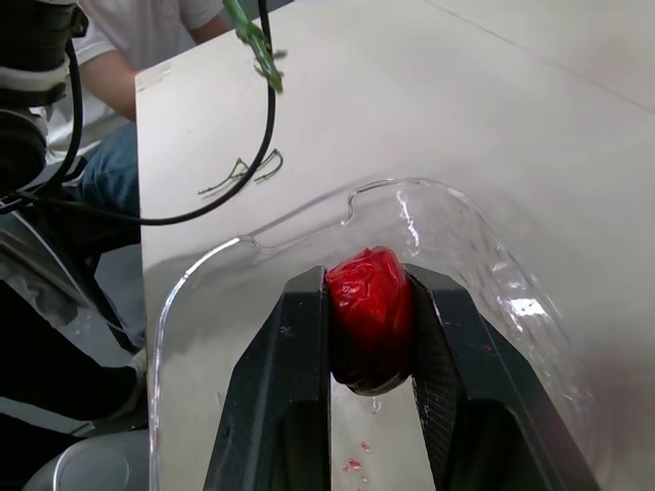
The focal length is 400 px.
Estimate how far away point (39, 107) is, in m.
0.243
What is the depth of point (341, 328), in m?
0.080
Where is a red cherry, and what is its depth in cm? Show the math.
Position in the image: (370, 316)
Edge pixels: (367, 249), (374, 395)
Size in the image = √((374 − 367)² + (395 − 249)²) = 146 px
True size ≈ 3.1 cm
Depth = focal length × true size ÷ size in the image = 400 × 3.1 ÷ 146 = 8.5 cm
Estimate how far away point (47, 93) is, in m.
0.233
